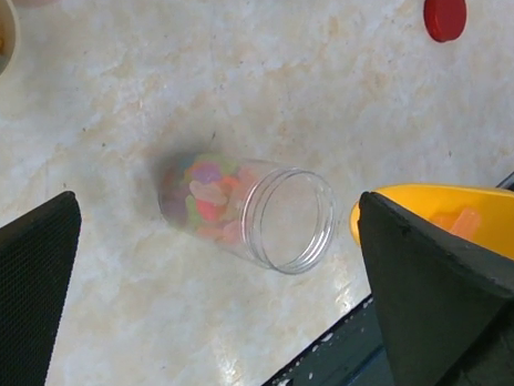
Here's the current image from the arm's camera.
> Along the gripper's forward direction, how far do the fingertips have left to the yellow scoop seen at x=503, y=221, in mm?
I'd say 66 millimetres.
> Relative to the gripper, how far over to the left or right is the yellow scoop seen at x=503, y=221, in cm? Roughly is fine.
Around 17 centimetres right.
